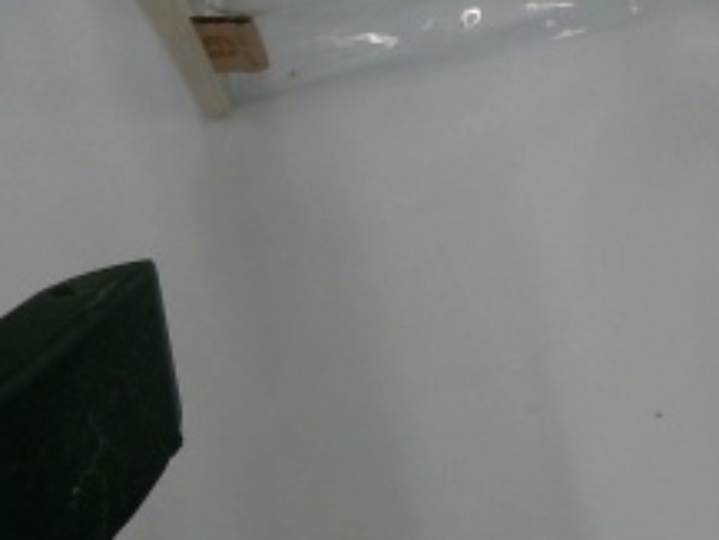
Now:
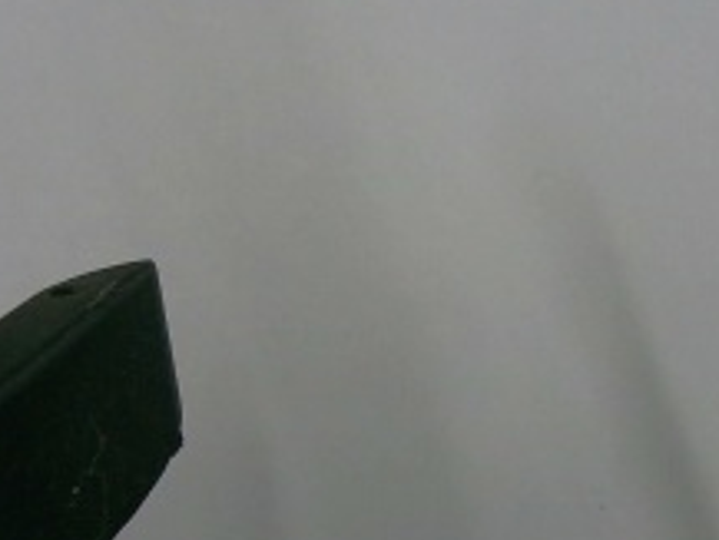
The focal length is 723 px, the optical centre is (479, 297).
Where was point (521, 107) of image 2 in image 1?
[444, 500]
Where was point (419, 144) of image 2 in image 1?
[368, 515]
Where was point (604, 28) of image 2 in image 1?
[511, 451]
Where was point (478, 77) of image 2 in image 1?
[417, 473]
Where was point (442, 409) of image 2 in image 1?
out of view
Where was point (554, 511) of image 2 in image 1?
out of view
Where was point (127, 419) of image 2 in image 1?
on the gripper
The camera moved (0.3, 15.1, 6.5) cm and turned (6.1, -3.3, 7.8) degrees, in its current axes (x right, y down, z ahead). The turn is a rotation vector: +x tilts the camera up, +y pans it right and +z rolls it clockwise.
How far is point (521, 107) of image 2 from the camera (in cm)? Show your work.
Match in image 1: (444, 500)
Lens distortion: small
Without the rotation = (444, 500) rotated by (-6.1, 3.3, -7.8) degrees = (519, 586)
Parallax in y = 586 - 107 = 479 px
Pixels from centre = 586 - 297 = 289 px
Depth = (focal length * move down - pixels from centre * move ahead) / parallax = (723 * 15.1 - 289 * 6.5) / 479 = (10917.3 - 1878.5) / 479 = 9038.8 / 479 = 18.9 cm
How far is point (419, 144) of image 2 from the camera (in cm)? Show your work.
Match in image 1: (368, 515)
Lens distortion: small
Without the rotation = (368, 515) rotated by (-6.1, 3.3, -7.8) degrees = (444, 611)
Parallax in y = 611 - 144 = 467 px
Pixels from centre = 611 - 297 = 314 px
Depth = (focal length * move down - pixels from centre * move ahead) / parallax = (723 * 15.1 - 314 * 6.5) / 467 = (10917.3 - 2041) / 467 = 8876.3 / 467 = 19.0 cm
